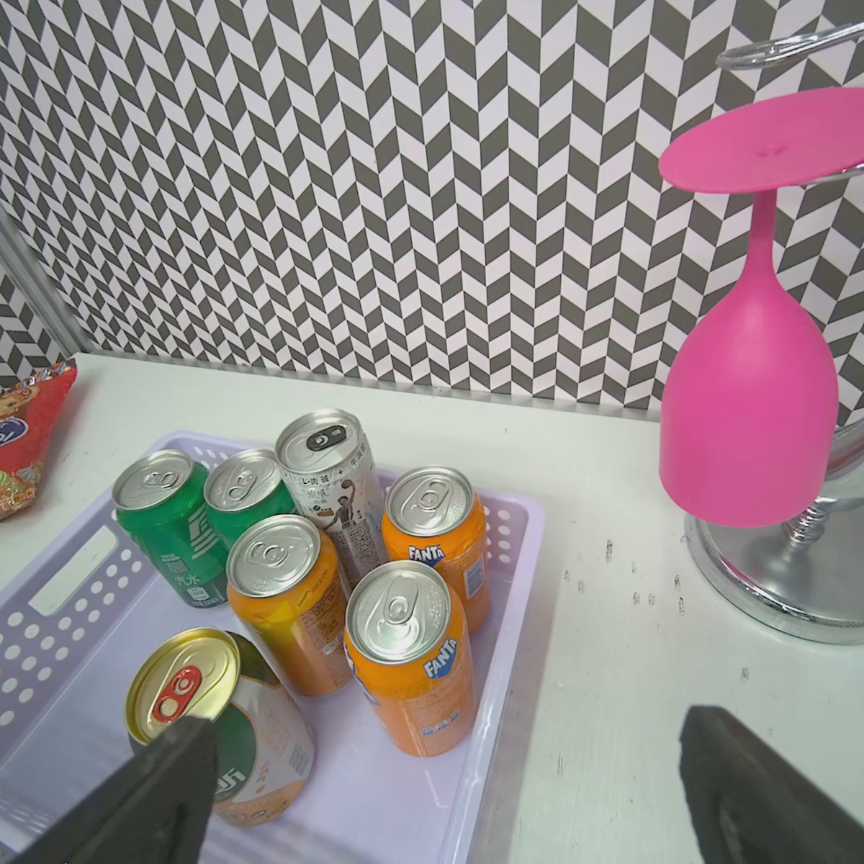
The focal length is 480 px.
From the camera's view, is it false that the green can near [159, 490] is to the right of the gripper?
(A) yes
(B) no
A
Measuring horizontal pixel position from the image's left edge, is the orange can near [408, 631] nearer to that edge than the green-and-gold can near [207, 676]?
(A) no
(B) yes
A
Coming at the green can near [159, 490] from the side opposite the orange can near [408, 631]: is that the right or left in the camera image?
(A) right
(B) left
B
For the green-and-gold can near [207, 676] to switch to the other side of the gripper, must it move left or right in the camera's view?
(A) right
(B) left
A
